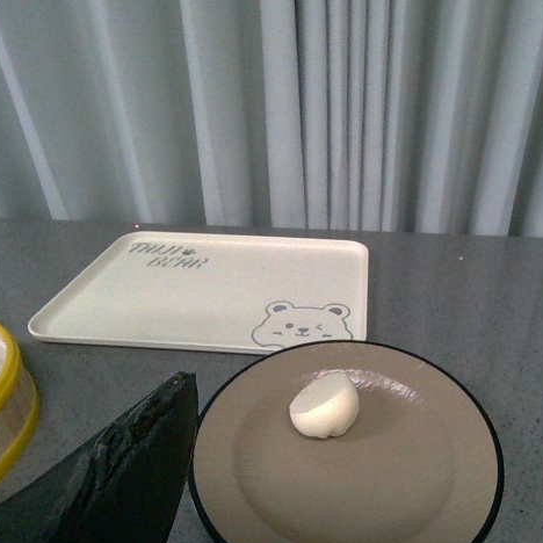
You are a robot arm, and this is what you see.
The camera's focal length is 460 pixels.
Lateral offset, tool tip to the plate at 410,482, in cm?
right 4.6cm

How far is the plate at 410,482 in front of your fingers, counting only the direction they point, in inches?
5.8in

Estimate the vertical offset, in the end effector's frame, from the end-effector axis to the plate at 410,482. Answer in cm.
down 22.9cm

